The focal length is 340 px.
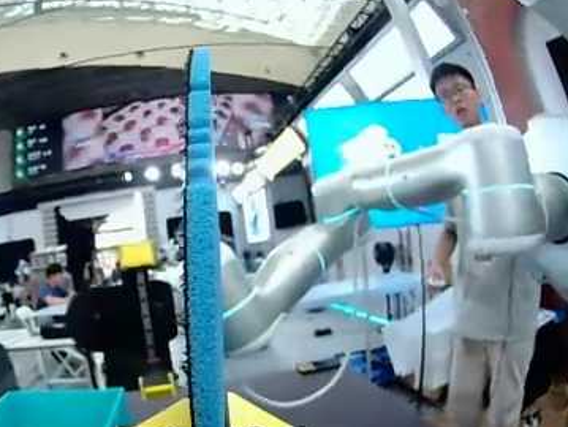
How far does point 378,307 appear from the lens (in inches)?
154.95

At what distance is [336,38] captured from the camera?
5.188 meters

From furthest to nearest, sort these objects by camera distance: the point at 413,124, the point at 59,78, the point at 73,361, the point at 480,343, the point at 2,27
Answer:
the point at 59,78, the point at 2,27, the point at 73,361, the point at 413,124, the point at 480,343

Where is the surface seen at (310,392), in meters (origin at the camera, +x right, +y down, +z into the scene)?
(0.092, 0.486, 0.830)

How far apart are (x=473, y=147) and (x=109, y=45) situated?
5454 mm

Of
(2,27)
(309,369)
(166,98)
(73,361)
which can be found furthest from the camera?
(166,98)

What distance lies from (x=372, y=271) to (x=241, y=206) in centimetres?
316.1

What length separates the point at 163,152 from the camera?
5.848 meters

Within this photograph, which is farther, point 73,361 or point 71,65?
point 71,65

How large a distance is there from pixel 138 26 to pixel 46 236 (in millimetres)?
4008

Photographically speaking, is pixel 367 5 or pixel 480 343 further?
pixel 367 5

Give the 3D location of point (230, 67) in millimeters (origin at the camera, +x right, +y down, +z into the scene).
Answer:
(-818, -2590, 5444)

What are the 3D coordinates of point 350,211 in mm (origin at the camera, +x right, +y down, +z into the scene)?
(138, -7, 689)

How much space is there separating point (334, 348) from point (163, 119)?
4.990 metres

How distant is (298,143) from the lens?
5428mm

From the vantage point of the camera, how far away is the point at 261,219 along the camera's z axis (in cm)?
635.3

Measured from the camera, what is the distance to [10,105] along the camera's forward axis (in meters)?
4.322

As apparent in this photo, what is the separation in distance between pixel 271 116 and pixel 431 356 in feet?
18.324

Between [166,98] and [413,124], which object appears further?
[166,98]

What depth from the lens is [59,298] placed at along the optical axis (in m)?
3.034

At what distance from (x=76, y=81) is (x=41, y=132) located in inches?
52.18

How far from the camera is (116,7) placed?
3921mm

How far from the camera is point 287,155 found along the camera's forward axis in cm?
608.4
